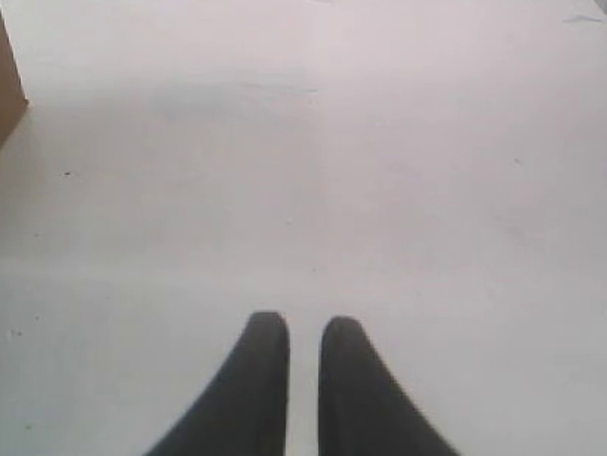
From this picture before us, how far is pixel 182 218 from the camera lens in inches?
15.26

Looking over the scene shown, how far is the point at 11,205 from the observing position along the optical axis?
0.395 meters

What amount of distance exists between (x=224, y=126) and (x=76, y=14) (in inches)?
8.52

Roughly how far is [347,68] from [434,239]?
7.35 inches

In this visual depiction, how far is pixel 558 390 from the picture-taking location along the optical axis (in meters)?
0.305

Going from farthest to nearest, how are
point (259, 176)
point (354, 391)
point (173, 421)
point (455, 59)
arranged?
point (455, 59) → point (259, 176) → point (173, 421) → point (354, 391)

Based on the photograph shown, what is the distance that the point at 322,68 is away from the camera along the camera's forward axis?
0.514 metres

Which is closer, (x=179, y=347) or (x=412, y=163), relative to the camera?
(x=179, y=347)

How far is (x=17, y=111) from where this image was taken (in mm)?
458

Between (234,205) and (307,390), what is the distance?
0.126 m

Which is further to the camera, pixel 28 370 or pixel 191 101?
pixel 191 101

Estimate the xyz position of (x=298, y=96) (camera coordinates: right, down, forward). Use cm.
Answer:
(-0.3, -8.8, 48.4)

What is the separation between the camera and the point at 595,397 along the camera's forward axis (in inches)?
11.92

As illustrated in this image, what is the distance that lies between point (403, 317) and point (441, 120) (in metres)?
0.172

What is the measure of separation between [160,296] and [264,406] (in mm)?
263

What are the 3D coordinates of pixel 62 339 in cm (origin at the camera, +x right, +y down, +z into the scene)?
(-10.5, 4.8, 32.4)

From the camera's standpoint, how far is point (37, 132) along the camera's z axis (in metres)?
0.450

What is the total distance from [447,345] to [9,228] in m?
0.228

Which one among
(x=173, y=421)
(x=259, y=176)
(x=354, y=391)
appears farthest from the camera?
(x=259, y=176)

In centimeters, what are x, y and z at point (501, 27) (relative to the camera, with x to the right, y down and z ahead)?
(15.5, -15.8, 56.5)

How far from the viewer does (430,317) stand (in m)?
0.336

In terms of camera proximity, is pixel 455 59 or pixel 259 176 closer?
pixel 259 176

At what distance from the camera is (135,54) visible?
53.2 centimetres
